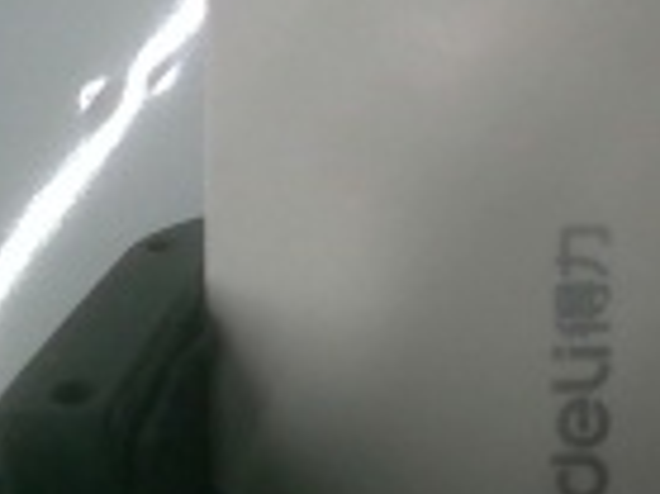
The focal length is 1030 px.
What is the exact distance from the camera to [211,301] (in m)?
0.087

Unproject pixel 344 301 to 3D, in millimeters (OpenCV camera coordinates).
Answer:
(1, 4, 85)

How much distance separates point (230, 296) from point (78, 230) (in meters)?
0.040

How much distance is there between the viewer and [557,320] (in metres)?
0.082

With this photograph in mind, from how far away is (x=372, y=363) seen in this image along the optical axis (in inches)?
3.33

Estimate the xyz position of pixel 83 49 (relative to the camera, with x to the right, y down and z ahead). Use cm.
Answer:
(-2.7, -2.2, 11.9)

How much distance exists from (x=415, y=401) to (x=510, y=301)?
0.037 feet

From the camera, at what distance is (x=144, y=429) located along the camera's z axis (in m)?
0.074

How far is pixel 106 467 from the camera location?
0.229 ft

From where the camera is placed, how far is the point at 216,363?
88mm

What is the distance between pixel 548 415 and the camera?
0.271ft

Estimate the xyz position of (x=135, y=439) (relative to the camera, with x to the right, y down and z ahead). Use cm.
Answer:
(-1.3, 1.3, 7.2)

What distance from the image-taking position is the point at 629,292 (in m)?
0.081

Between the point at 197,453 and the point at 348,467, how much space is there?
0.012m

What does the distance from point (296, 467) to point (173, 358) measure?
0.049 feet

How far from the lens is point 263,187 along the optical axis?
3.35 inches

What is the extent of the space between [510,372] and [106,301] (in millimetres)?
33
